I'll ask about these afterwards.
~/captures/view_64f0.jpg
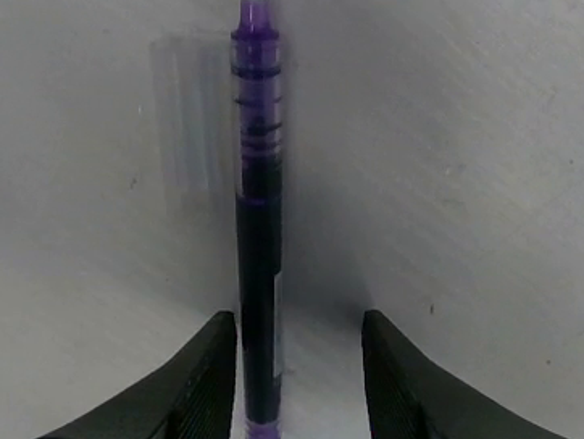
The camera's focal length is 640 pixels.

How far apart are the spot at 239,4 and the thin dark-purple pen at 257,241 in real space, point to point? 47 mm
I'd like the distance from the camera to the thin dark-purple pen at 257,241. 135 mm
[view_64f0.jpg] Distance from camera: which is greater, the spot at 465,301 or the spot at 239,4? the spot at 465,301
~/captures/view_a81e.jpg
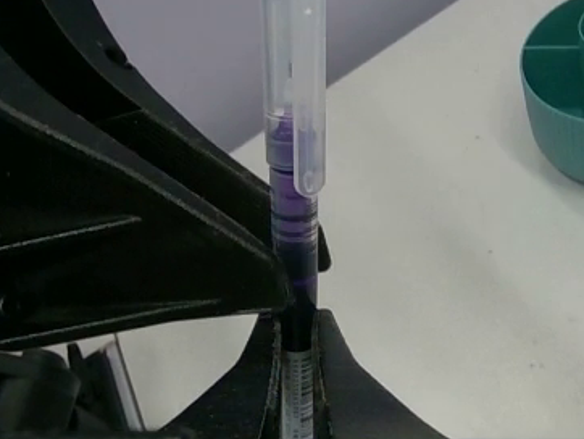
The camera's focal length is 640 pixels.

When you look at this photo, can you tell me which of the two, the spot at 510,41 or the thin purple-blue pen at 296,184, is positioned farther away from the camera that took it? the spot at 510,41
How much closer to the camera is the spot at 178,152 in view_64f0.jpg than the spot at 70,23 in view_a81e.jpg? 32 mm
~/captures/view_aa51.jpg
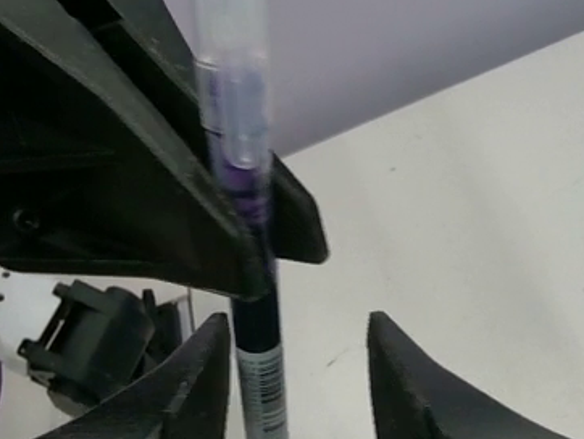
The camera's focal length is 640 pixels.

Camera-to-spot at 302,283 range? 585 mm
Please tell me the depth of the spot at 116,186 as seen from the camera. 117 mm
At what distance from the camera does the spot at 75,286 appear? 447 mm
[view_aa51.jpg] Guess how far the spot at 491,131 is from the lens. 622 mm
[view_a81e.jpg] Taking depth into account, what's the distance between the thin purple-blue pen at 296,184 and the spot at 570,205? 442 mm
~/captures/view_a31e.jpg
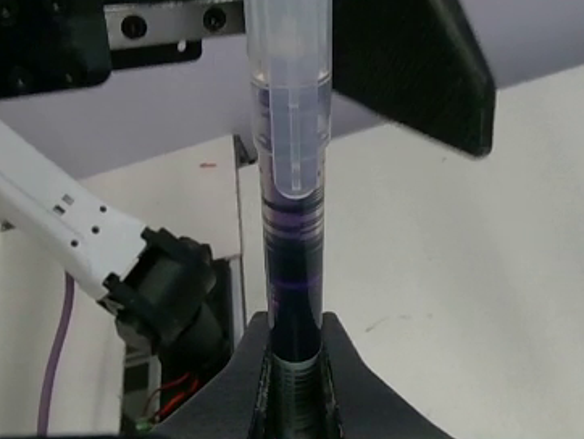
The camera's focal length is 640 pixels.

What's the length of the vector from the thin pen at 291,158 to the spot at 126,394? 566 mm
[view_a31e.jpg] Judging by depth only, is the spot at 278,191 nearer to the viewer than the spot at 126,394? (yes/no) yes
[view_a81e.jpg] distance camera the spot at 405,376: 477 mm
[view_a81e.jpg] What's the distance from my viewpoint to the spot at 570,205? 504 mm
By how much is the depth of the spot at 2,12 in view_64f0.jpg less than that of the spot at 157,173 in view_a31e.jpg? 665 mm
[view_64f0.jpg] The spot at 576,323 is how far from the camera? 143 mm
